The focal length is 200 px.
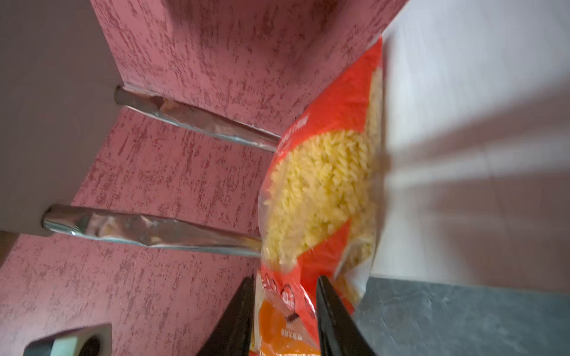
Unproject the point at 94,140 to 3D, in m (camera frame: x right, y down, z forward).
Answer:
(-0.239, -0.040, 0.256)

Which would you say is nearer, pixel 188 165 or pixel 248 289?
pixel 248 289

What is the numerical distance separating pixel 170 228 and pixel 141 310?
0.400 meters

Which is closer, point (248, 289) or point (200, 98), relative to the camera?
point (248, 289)

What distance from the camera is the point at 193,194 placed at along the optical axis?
0.581 metres

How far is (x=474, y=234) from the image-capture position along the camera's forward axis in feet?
0.288

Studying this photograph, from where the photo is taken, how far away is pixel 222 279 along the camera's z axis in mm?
564

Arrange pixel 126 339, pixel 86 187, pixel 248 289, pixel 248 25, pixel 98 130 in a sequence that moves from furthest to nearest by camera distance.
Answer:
pixel 86 187 → pixel 126 339 → pixel 248 25 → pixel 98 130 → pixel 248 289

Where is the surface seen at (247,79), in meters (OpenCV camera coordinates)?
(-0.074, -0.189, 0.434)

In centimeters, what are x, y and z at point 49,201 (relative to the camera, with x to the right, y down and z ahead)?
(-24.3, 2.8, 20.9)

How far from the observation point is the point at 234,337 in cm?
6.5

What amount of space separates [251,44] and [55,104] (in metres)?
0.266

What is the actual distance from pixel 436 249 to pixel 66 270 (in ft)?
2.277

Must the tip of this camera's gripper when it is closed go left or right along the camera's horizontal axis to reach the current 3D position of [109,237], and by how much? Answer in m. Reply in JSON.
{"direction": "left", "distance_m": 0.195}

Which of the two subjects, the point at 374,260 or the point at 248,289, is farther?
the point at 374,260

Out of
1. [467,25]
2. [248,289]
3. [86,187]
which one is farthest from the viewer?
[86,187]

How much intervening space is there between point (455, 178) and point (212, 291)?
60.7cm

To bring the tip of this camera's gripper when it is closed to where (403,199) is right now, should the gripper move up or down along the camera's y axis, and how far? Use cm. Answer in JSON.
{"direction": "up", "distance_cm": 3.5}

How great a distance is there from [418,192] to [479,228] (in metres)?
0.033

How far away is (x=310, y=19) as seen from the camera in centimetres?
28.0

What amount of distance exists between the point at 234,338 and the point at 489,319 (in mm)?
157

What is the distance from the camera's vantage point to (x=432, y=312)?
0.499 feet

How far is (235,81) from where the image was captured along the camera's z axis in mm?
444

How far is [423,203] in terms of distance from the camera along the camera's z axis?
11.2 cm

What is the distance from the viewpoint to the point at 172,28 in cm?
34.3

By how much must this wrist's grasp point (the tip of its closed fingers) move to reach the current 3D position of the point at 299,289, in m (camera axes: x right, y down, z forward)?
(0.013, 0.024, 0.042)

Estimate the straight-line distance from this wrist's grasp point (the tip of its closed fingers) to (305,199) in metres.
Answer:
0.075
